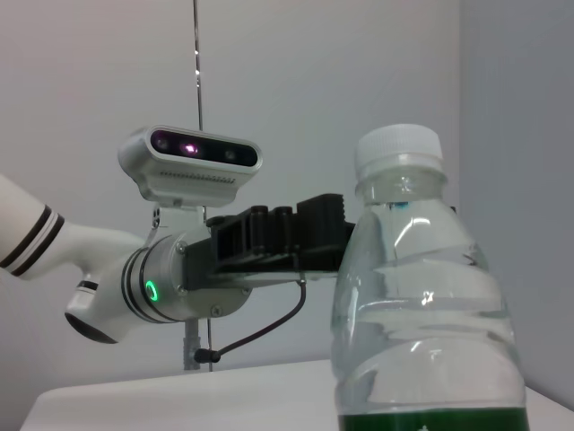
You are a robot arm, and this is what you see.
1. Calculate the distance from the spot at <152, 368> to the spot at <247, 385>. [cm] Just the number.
13.9
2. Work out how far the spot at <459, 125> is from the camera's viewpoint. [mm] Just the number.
839
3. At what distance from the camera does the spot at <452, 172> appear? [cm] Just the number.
84.2
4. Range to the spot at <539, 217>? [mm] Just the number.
668
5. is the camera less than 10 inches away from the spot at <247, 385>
No
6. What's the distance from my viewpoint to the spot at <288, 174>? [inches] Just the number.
30.4
